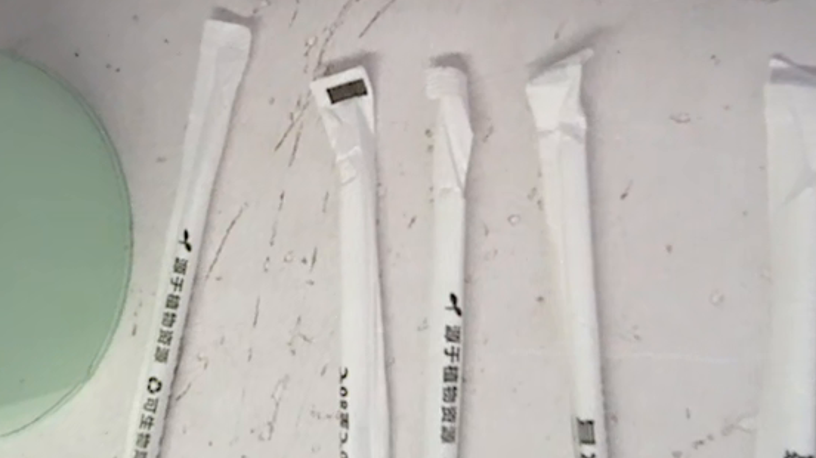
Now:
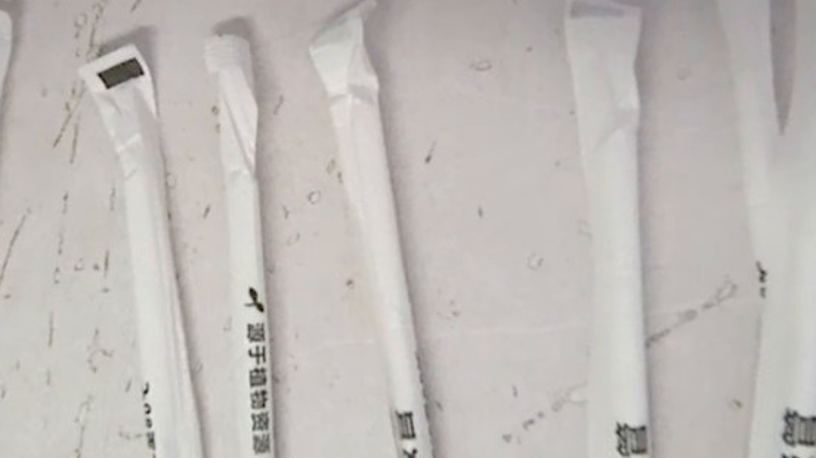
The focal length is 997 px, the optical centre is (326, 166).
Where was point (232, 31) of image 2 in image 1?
[451, 64]
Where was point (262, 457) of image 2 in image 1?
[447, 446]
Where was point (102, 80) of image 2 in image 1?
[329, 95]
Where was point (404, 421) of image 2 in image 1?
[584, 428]
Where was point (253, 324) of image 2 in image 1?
[450, 326]
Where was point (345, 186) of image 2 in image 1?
[545, 212]
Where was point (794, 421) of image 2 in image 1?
out of view
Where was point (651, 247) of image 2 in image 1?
out of view
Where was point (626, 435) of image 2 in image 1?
out of view
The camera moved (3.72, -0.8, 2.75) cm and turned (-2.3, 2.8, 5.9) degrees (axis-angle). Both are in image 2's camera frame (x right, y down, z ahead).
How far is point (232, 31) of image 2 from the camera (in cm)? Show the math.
Match in image 1: (451, 64)
Lens distortion: small, but non-square pixels can throw off triangulation
Estimated depth ≈ 22.3 cm
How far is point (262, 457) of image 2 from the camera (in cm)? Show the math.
Match in image 1: (447, 446)
Lens distortion: small, but non-square pixels can throw off triangulation
Estimated depth ≈ 21.5 cm
